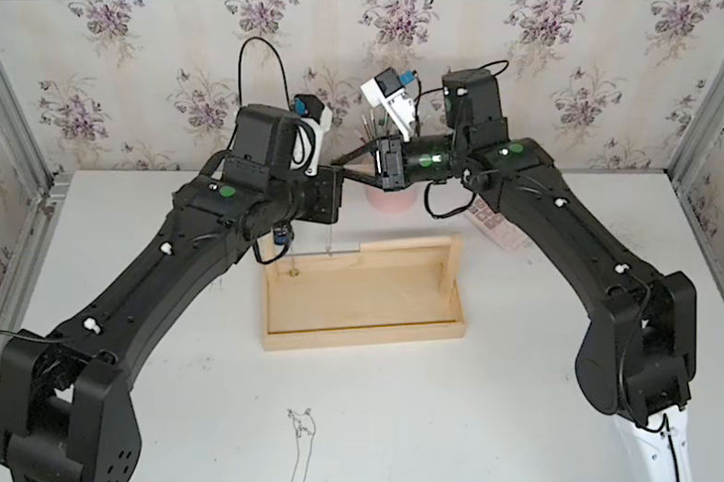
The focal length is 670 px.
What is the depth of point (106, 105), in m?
1.148
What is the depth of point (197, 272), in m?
0.571
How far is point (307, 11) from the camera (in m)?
1.034
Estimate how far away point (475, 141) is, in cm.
77.0
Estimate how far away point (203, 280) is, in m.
0.587
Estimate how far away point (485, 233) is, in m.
1.144
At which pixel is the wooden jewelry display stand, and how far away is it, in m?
(409, 293), 1.063 m
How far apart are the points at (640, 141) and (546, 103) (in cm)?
21.7
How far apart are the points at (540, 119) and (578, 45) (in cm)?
16.1
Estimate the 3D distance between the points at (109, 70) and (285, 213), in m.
0.537
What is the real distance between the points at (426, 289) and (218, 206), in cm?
51.2
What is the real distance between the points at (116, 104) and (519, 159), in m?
0.730
